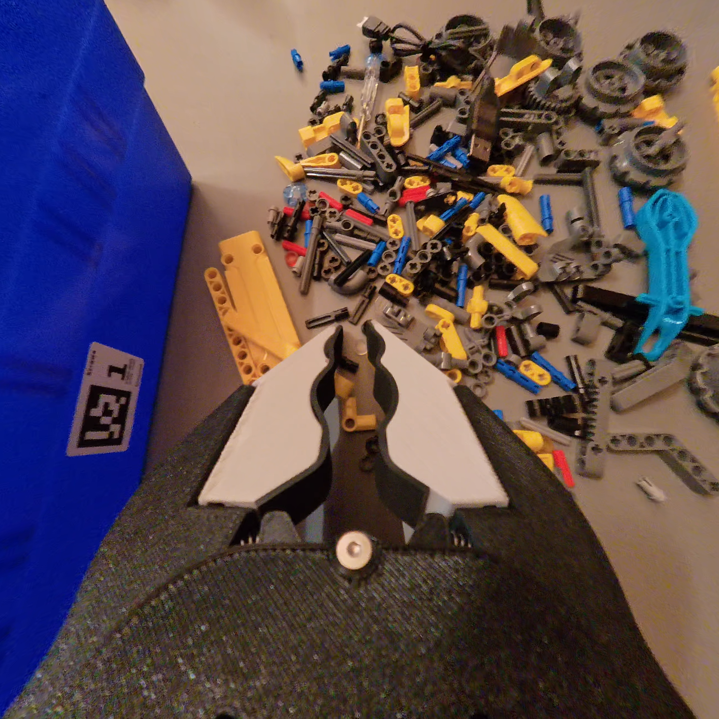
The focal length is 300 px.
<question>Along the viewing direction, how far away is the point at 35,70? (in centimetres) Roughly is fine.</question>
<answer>8</answer>
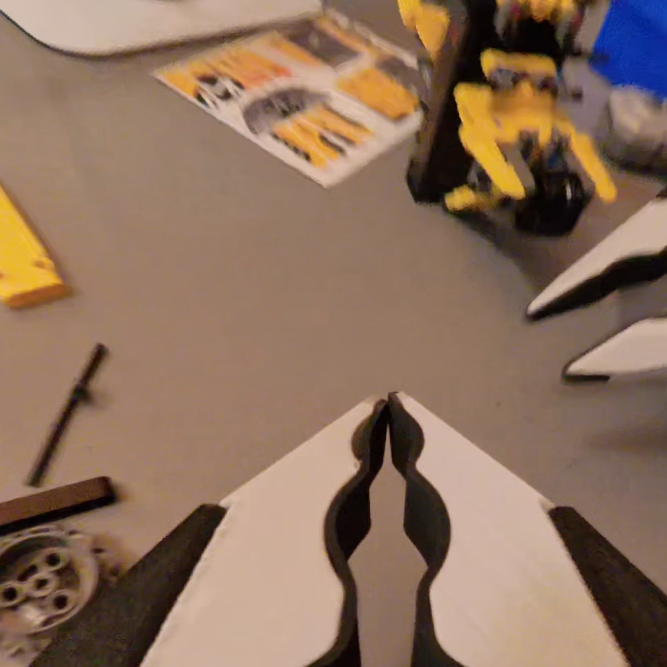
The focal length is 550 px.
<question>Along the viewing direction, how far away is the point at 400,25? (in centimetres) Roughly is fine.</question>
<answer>52</answer>
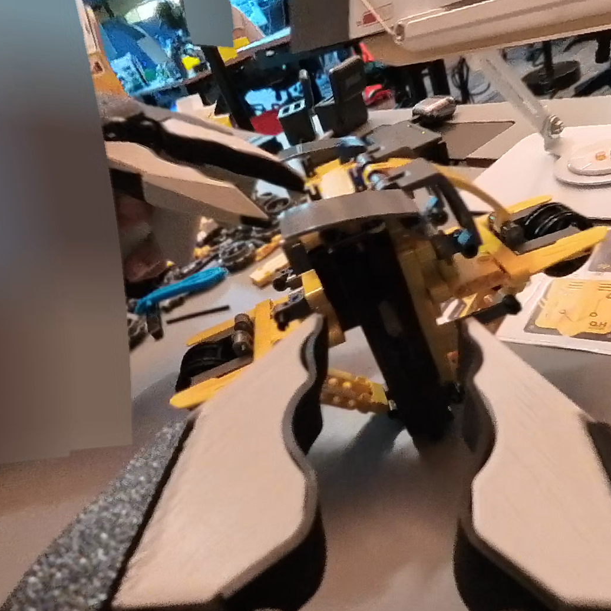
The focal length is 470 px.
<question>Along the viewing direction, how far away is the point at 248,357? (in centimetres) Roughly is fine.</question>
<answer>22</answer>
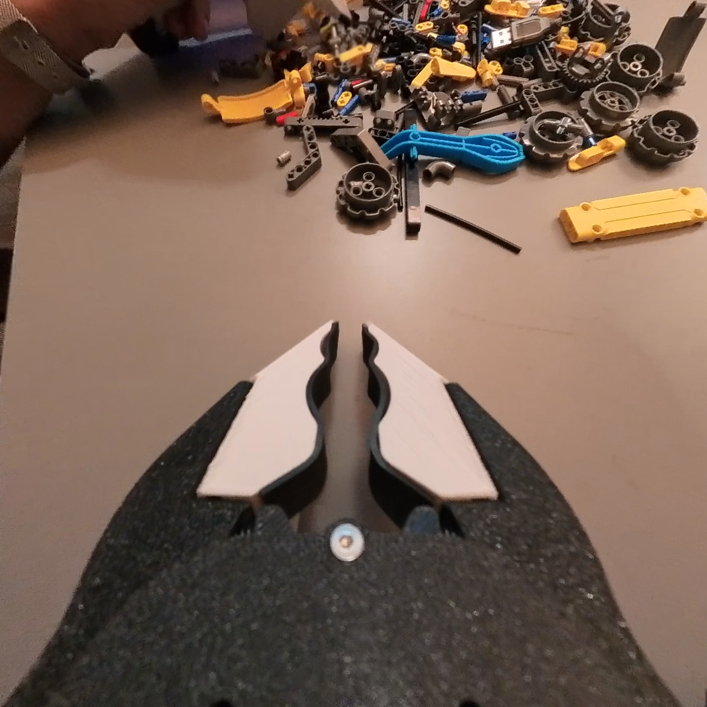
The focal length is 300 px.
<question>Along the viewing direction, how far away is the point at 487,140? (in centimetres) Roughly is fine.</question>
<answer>20</answer>
